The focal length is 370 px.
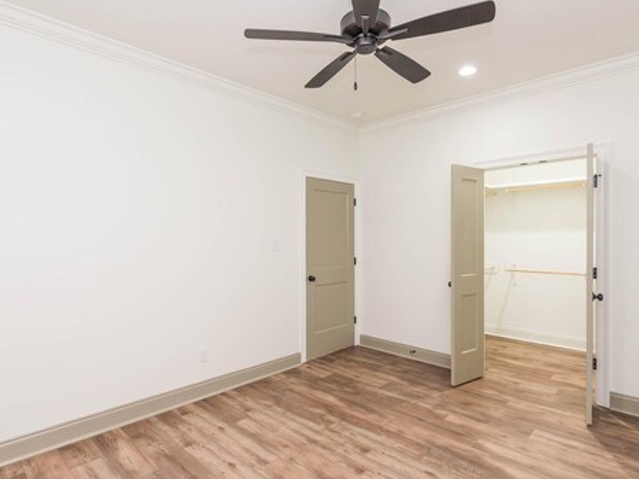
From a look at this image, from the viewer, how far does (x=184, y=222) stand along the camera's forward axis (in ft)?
10.9

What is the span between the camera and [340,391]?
136 inches

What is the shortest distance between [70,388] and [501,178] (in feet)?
17.6

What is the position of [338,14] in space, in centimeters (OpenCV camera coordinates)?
(13, -151, 249)

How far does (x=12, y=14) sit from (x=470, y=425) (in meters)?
4.30

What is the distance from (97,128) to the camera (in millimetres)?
2845

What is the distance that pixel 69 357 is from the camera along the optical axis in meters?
2.68

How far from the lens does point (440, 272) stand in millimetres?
4191

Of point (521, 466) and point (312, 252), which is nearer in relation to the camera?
point (521, 466)

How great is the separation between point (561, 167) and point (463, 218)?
6.91 ft

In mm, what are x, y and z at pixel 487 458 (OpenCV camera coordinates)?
(1111, 1445, 2366)

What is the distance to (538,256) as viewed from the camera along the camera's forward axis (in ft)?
16.2

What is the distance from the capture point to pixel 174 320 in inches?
127

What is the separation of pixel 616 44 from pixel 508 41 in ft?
2.80

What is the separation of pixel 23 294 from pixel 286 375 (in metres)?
2.41

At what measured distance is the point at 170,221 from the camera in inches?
127

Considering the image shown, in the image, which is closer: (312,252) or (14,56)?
(14,56)

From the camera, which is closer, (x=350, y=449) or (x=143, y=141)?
(x=350, y=449)

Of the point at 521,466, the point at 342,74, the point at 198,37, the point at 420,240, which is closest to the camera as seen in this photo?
the point at 521,466

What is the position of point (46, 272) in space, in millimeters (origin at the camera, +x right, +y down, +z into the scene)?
(-1884, 228, 2600)

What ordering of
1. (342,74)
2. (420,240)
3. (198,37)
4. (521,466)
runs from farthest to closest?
1. (420,240)
2. (342,74)
3. (198,37)
4. (521,466)

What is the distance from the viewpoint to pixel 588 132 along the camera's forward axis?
318cm

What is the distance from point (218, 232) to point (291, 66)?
164 cm
